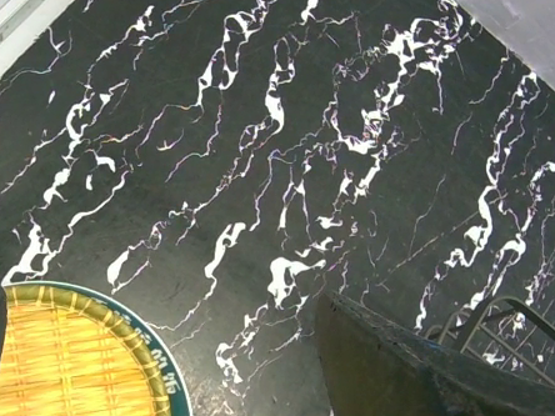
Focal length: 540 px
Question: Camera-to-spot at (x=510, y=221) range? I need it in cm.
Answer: 55.0

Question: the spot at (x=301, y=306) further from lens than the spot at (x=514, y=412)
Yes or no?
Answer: Yes.

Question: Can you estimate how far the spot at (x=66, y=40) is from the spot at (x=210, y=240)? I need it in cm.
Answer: 18.6

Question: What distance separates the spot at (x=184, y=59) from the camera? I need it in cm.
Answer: 43.3

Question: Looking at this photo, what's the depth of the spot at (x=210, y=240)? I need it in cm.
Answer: 40.6

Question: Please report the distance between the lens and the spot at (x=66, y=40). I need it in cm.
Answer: 39.1

